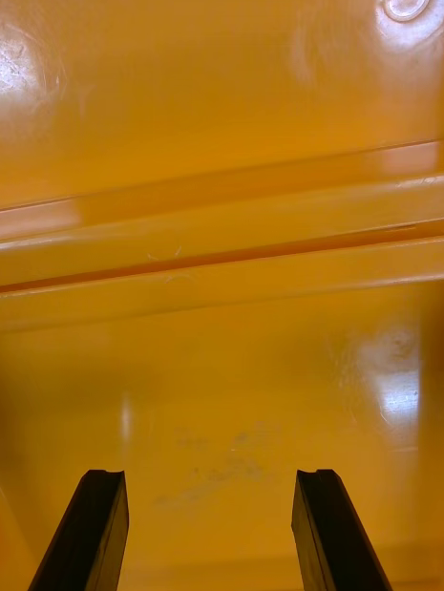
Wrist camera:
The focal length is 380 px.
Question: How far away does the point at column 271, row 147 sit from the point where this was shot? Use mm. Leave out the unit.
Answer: 172

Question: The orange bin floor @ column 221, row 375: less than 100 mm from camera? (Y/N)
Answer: N

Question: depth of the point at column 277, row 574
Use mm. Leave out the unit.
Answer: 278

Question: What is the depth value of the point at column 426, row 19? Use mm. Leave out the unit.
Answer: 157

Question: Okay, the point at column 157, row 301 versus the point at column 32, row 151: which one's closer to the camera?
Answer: point at column 157, row 301

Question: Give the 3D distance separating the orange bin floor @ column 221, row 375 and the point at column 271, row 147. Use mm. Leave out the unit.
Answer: 123

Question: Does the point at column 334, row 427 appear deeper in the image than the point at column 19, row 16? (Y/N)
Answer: Y

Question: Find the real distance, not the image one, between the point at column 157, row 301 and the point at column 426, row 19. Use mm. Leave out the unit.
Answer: 159

